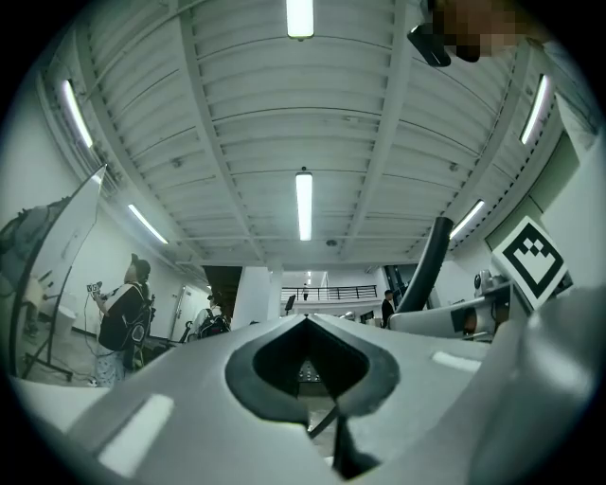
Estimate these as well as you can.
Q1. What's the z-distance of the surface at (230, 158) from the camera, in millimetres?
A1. 1506

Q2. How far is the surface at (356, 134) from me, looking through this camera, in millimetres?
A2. 1283

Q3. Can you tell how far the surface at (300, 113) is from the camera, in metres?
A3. 1.135

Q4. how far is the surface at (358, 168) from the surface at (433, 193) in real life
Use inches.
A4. 57.9

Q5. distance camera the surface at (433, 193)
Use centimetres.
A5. 181.3

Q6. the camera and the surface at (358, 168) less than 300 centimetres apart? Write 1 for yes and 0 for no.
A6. 1

